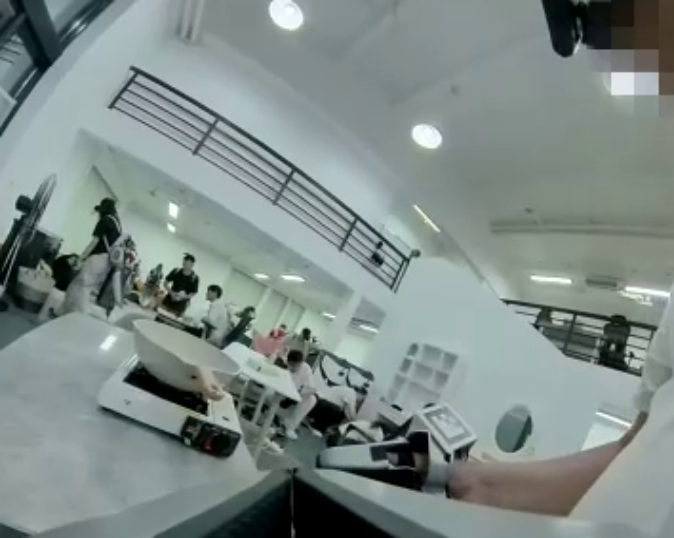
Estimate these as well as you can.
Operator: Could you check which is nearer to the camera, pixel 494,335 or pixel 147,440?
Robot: pixel 147,440
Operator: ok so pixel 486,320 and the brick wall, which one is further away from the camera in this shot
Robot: brick wall not visible
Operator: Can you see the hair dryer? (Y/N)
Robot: N
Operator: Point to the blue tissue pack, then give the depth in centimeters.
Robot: not in the image
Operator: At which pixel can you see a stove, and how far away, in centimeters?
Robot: 162,409, 49 centimeters
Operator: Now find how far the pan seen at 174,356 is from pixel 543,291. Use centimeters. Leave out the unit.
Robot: 936
